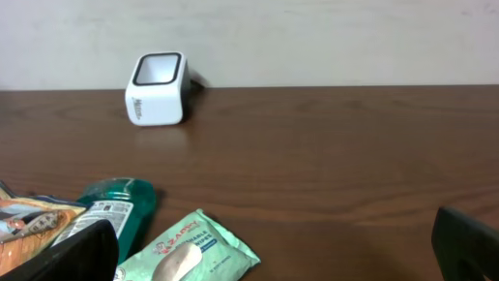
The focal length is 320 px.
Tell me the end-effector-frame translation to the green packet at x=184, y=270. left 6.4 cm; down 13.0 cm; forward 10.1 cm
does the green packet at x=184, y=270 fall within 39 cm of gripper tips yes
